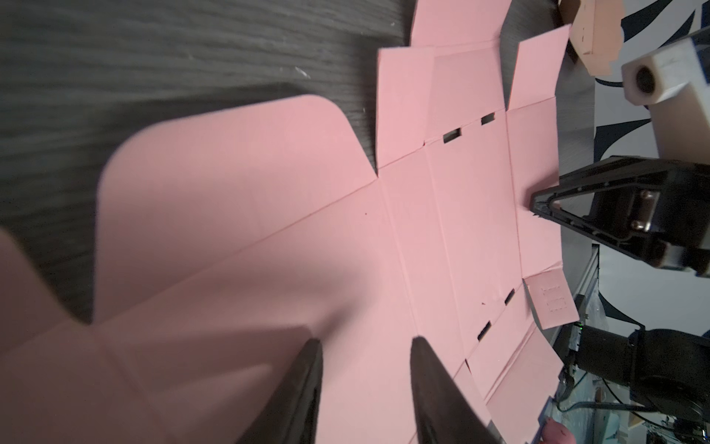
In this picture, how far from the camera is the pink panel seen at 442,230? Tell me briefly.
The pink panel seen at 442,230 has a depth from the camera of 0.150 m.
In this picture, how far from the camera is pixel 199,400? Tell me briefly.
Pixel 199,400 has a depth from the camera of 0.075 m.
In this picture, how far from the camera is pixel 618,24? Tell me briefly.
Pixel 618,24 has a depth from the camera of 0.397 m.
